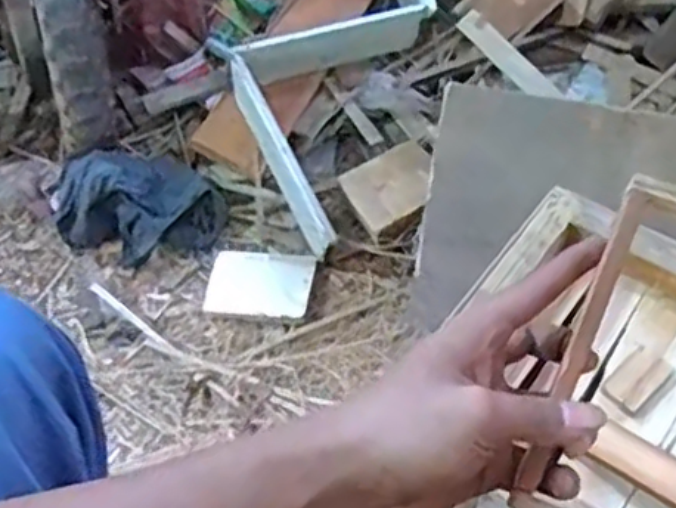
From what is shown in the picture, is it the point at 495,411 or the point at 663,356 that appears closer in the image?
the point at 495,411

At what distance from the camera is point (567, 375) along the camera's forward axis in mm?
389

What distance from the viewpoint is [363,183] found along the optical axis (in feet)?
3.512

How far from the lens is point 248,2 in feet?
4.030

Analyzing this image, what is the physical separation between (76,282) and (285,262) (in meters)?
0.262

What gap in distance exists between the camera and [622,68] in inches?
43.78

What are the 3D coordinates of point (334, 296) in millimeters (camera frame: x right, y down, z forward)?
(-4, 49, 1010)

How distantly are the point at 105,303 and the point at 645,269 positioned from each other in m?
0.674

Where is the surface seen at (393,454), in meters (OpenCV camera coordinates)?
(0.023, 0.081, 0.345)

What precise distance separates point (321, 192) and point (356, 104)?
137mm

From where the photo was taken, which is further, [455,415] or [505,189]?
[505,189]

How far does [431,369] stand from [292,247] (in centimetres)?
72.2

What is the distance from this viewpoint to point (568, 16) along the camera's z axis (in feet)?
3.674

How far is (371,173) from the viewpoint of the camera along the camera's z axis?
1074mm

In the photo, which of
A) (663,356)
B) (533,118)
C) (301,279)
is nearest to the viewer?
(663,356)

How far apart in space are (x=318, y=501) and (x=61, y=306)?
2.519 ft

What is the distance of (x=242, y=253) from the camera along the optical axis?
3.454ft

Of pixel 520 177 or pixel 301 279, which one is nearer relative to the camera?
pixel 520 177

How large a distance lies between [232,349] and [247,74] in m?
0.343

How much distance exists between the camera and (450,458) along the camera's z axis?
346 mm

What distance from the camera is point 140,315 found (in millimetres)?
1018

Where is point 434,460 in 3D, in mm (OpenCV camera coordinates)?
(40, 83, 346)

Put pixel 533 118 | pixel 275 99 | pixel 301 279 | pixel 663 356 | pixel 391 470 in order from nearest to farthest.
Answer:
pixel 391 470, pixel 663 356, pixel 533 118, pixel 301 279, pixel 275 99
